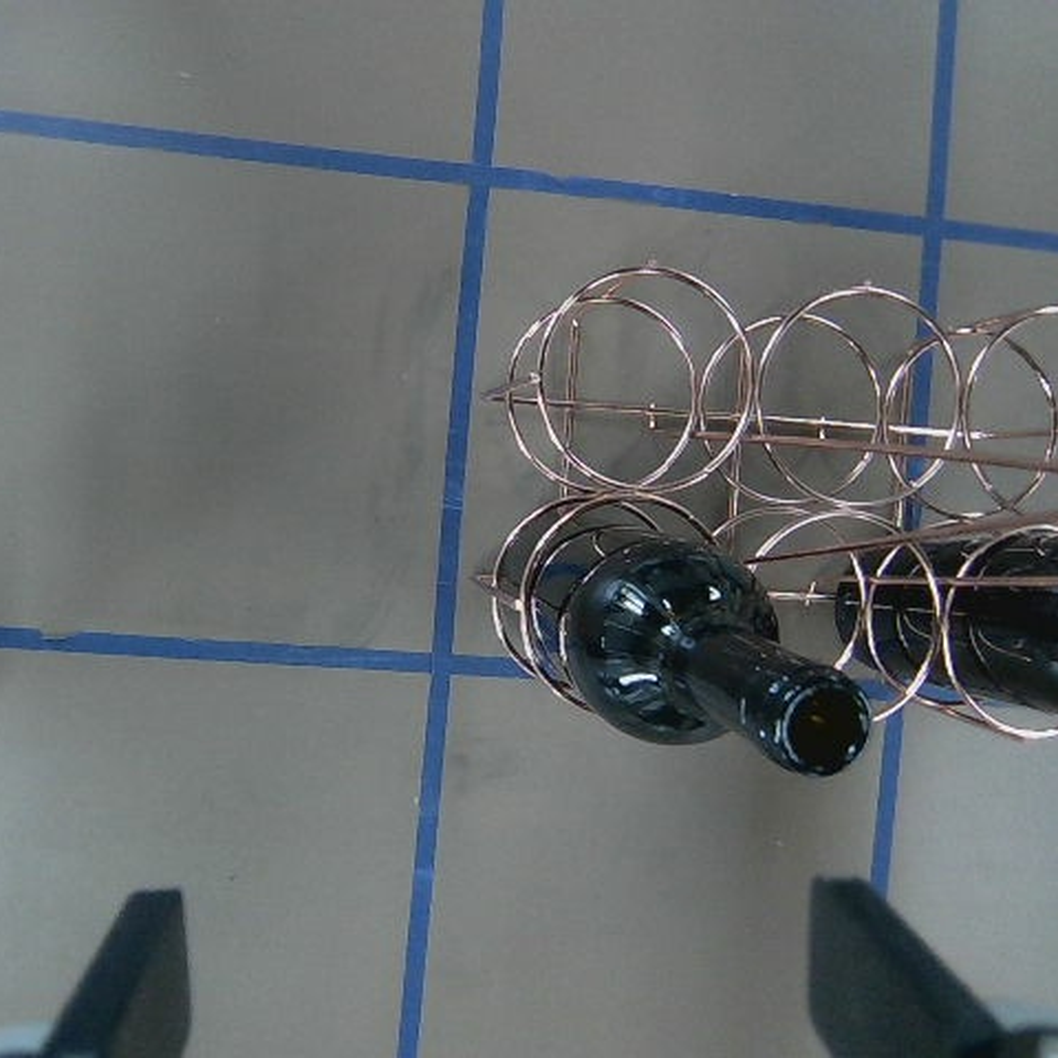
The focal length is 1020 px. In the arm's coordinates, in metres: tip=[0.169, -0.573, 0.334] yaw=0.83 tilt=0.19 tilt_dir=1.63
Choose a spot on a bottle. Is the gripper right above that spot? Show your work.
Bottle: pixel (1034, 649)
Spot straight below the gripper: (357, 675)
Gap right in the image ≈ 0.240 m
Gap up in the image ≈ 0.016 m
Image right, in the arm's axes = (cos(yaw), sin(yaw)) = (cos(0.83), sin(0.83)) = (0.675, 0.738)
Image up, in the arm's axes = (-sin(yaw), cos(yaw)) = (-0.738, 0.675)
Move = gap right × image right + gap up × image up = 0.240 × (0.675, 0.738) + 0.016 × (-0.738, 0.675) = (0.150, 0.188) m
Target = tip + move = (0.169, -0.573) + (0.150, 0.188) = (0.319, -0.385) m
Distance to move = √(0.150² + 0.188²) = 0.241 m
Lined up (within 0.02 m)? 0.241 ≥ 0.02, so no
